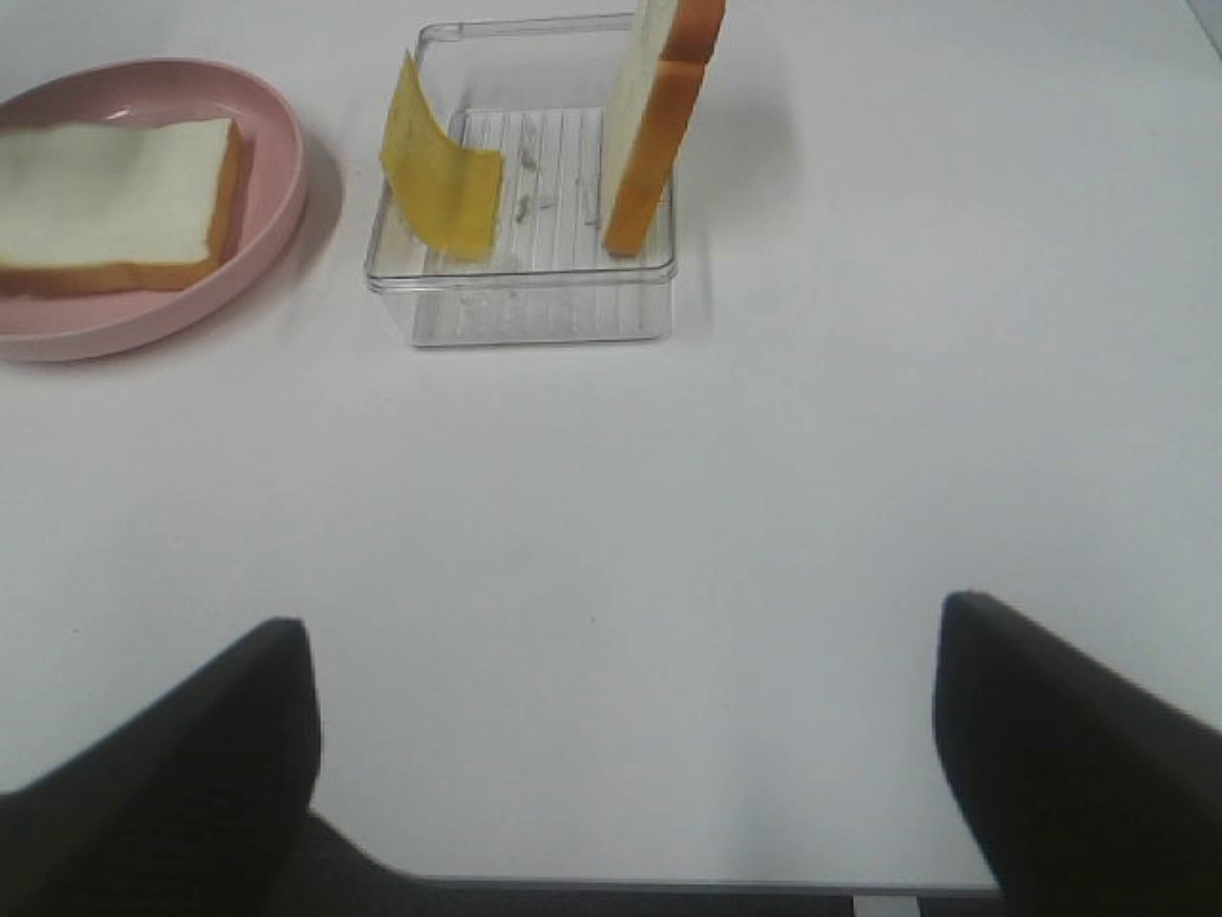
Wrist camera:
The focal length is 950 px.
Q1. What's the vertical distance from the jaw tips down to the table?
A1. Around 0.221 meters

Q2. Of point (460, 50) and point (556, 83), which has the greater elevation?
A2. Point (460, 50)

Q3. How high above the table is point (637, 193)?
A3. Around 0.044 meters

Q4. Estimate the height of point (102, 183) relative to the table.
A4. Around 0.030 meters

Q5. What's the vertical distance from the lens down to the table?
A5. Around 0.337 meters

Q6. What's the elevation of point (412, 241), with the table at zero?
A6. Around 0.021 meters

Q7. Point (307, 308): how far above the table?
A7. Around 0.000 meters

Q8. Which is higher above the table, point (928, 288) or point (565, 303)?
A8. Point (565, 303)

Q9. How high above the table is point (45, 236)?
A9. Around 0.029 meters

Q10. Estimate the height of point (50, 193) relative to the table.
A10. Around 0.028 meters

